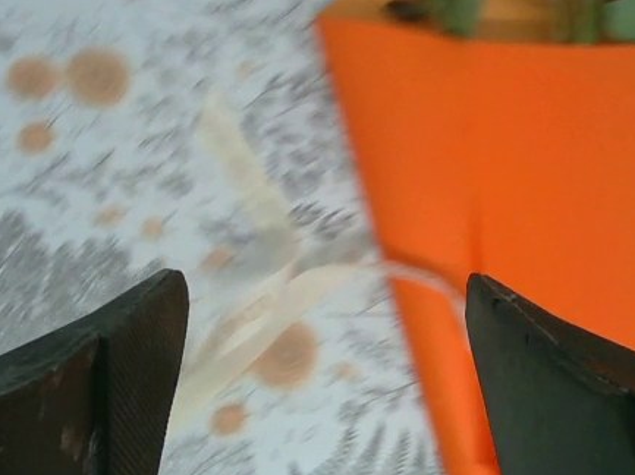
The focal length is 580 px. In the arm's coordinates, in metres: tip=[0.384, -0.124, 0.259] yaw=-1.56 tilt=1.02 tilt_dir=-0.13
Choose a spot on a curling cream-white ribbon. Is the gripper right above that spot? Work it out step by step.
Curling cream-white ribbon: at (301, 282)
Where the gripper would land: (246, 286)
Gap right in the image ~ 0.038 m
Gap up in the image ~ 0.004 m
Image right, in the arm's axes = (cos(yaw), sin(yaw)) = (cos(-1.56), sin(-1.56)) = (0.011, -1.000)
Image up, in the arm's axes = (-sin(yaw), cos(yaw)) = (1.000, 0.011)
Move = gap right * image right + gap up * image up = 0.038 * (0.011, -1.000) + 0.004 * (1.000, 0.011) = (0.004, -0.038) m
New position = tip + move = (0.384, -0.124) + (0.004, -0.038) = (0.388, -0.162) m
Distance to move = sqrt(0.004**2 + (-0.038)**2) = 0.038 m
Lined up (within 0.02 m)? 0.038 >= 0.02, so no
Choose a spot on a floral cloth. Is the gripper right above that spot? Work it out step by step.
Floral cloth: at (56, 5)
Where the gripper would land: (246, 286)
Gap right in the image ~ -0.130 m
Gap up in the image ~ 0.183 m
Image right, in the arm's axes = (cos(yaw), sin(yaw)) = (cos(-1.56), sin(-1.56)) = (0.011, -1.000)
Image up, in the arm's axes = (-sin(yaw), cos(yaw)) = (1.000, 0.011)
Move = gap right * image right + gap up * image up = -0.130 * (0.011, -1.000) + 0.183 * (1.000, 0.011) = (0.182, 0.132) m
New position = tip + move = (0.384, -0.124) + (0.182, 0.132) = (0.566, 0.008) m
Distance to move = sqrt(0.182**2 + 0.132**2) = 0.225 m
Lined up (within 0.02 m)? 0.225 >= 0.02, so no
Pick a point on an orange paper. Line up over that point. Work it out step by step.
Orange paper: at (562, 172)
Where the gripper would land: (246, 286)
Gap right in the image ~ 0.210 m
Gap up in the image ~ 0.079 m
Image right, in the arm's axes = (cos(yaw), sin(yaw)) = (cos(-1.56), sin(-1.56)) = (0.011, -1.000)
Image up, in the arm's axes = (-sin(yaw), cos(yaw)) = (1.000, 0.011)
Move = gap right * image right + gap up * image up = 0.210 * (0.011, -1.000) + 0.079 * (1.000, 0.011) = (0.081, -0.209) m
New position = tip + move = (0.384, -0.124) + (0.081, -0.209) = (0.465, -0.333) m
Distance to move = sqrt(0.081**2 + (-0.209)**2) = 0.224 m
Lined up before moving (within 0.02 m)? 0.224 >= 0.02, so no
